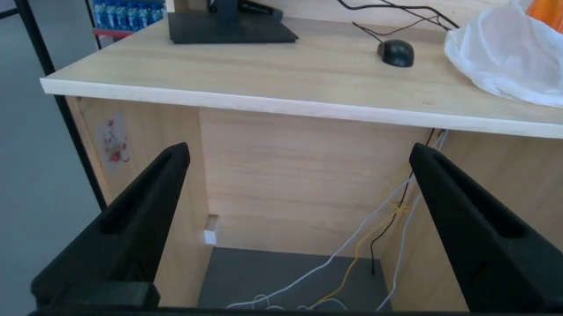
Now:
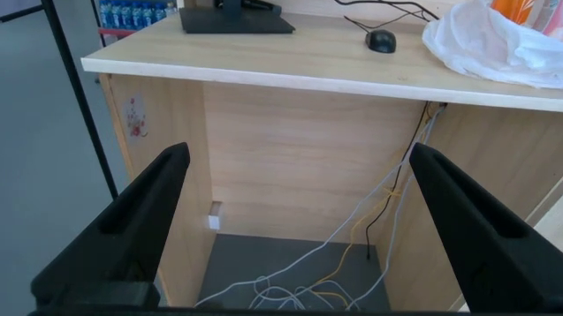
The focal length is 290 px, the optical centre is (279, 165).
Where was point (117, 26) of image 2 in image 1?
[112, 27]
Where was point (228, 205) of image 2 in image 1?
[225, 218]
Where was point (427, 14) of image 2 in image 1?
[443, 20]
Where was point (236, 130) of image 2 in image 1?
[233, 142]
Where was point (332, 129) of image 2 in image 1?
[337, 141]
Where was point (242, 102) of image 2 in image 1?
[240, 113]
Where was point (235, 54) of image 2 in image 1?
[228, 70]
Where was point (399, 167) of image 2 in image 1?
[407, 183]
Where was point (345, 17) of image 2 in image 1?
[353, 22]
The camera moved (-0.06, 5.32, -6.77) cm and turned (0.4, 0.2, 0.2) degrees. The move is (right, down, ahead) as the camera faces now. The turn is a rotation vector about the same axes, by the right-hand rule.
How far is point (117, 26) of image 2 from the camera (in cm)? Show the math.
In image 1: (112, 27)
Lens distortion: small
Corrected for the turn = (112, 27) rotated by (-0.4, -0.2, -0.2) degrees = (111, 30)
Shift in x = 111 - 117 = -6 px, too small to triangulate
Depth by eye: about 179.7 cm
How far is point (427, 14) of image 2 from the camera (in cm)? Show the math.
In image 1: (443, 20)
Lens distortion: small
Corrected for the turn = (443, 20) rotated by (-0.4, -0.2, -0.2) degrees = (441, 22)
Shift in x = 441 - 427 = 14 px
Pixels from centre = 441 - 279 = 162 px
Depth = (focal length * move right - pixels from centre * move ahead) / shift = (290 * (-0.06) - 162 * (-6.77)) / 14 = (-17.4 - (-1096.74)) / 14 = 1079.34 / 14 = 77.1 cm
